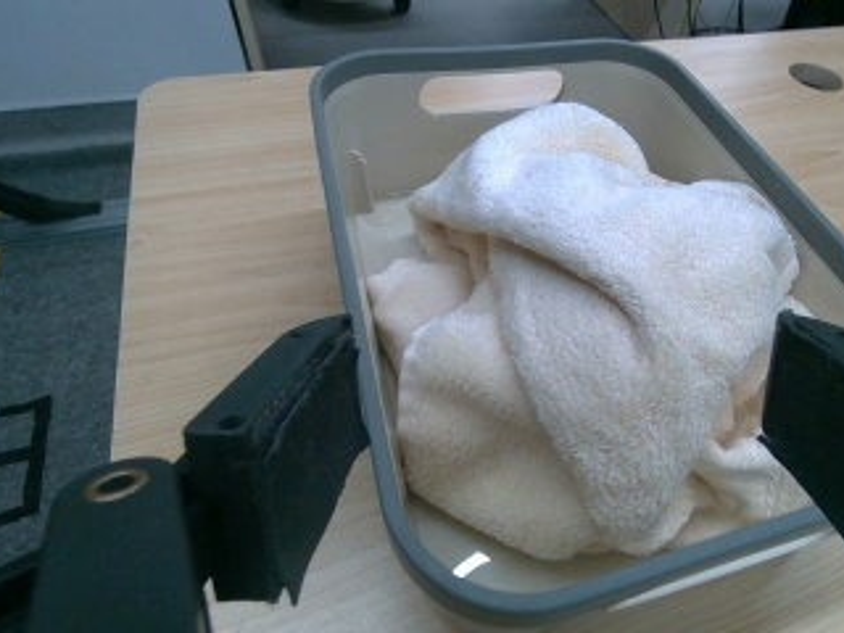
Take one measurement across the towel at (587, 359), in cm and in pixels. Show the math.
Physical size: about 18.8 cm
Edges: (571, 103), (600, 550)
Size in the image = sqrt((600 - 571)^2 + (550 - 103)^2) = 448 px
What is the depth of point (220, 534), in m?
0.066
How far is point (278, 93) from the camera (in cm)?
41.2
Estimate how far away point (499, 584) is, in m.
0.214
